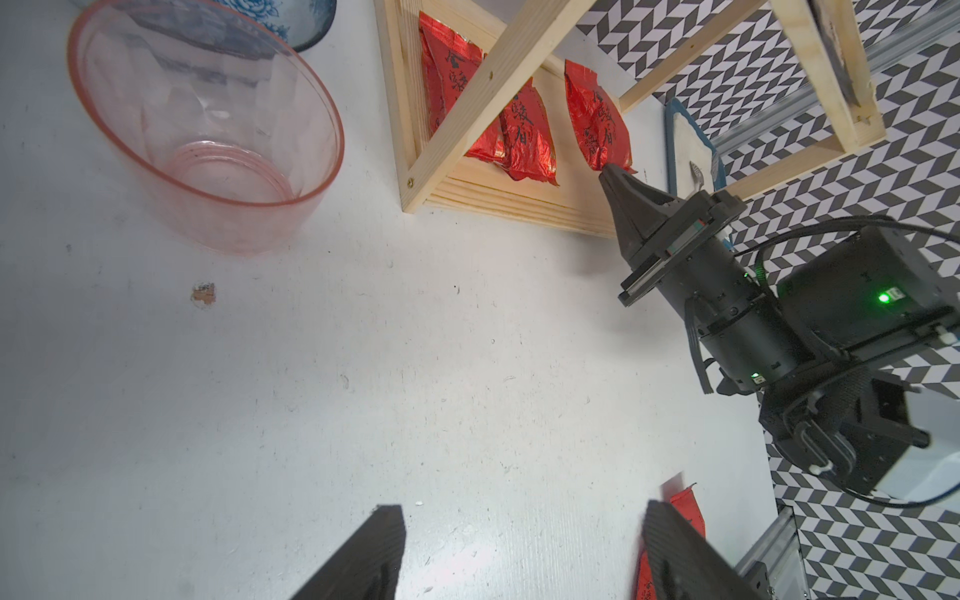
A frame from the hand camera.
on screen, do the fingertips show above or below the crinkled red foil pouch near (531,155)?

Below.

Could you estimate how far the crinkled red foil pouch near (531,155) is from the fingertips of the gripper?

Roughly 0.262 m.

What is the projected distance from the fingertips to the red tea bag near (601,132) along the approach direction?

Roughly 0.277 m.

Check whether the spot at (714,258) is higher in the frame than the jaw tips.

Yes.

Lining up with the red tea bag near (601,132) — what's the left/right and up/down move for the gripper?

Right by 0.084 m, up by 0.094 m.

